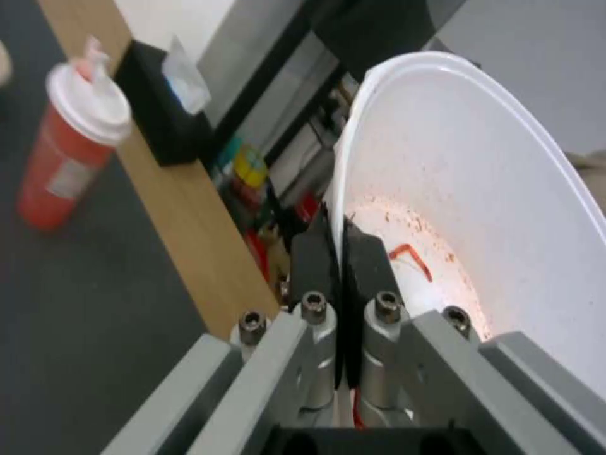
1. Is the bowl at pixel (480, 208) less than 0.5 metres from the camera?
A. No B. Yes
B. Yes
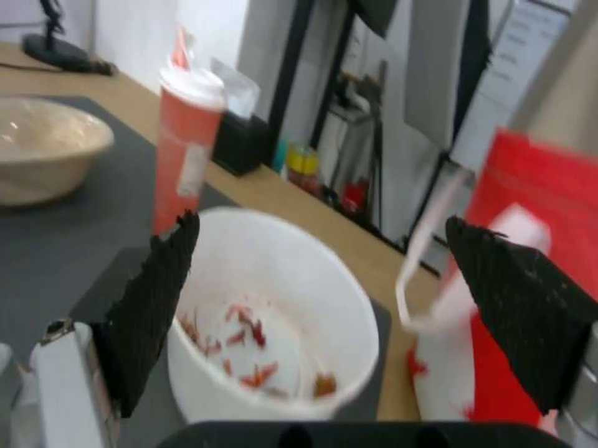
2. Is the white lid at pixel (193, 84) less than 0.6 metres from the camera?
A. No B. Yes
B. Yes
